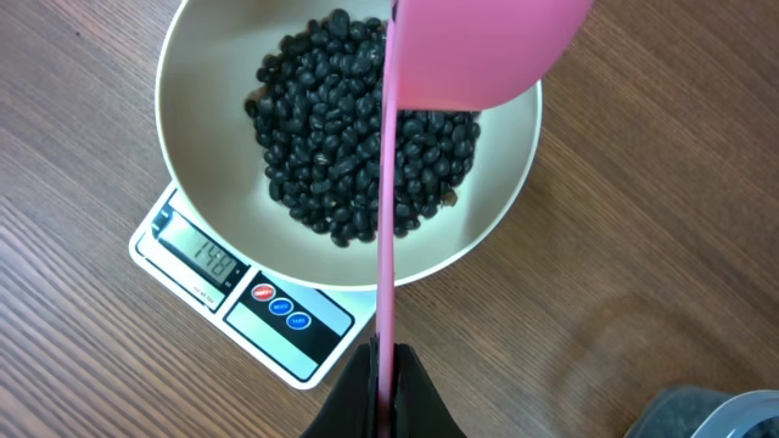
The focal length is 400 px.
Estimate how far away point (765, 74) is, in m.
0.28
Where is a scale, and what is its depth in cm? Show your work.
Pixel: (293, 323)
Opposite edges: (155, 205), (346, 348)
Size in the image = sqrt((346 - 155)^2 + (348 - 205)^2) = 239 px
Physical size ≈ 15.1 cm
Distance = focal length * physical size / size in the image = 400 * 15.1 / 239 = 25.3 cm
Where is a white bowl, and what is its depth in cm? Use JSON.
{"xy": [225, 32], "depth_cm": 19.3}
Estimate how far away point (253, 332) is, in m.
0.25
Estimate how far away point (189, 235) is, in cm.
25.0
